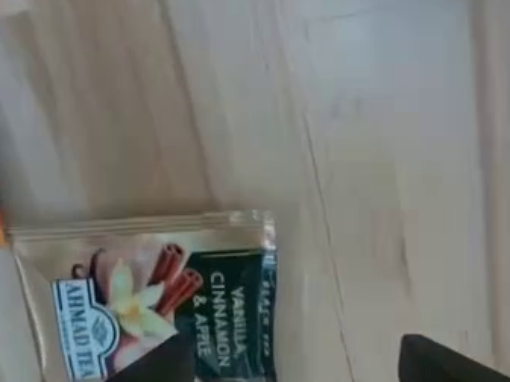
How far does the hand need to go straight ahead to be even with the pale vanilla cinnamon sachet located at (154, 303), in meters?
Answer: 0.041 m
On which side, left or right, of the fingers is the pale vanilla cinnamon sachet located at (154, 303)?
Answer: Left
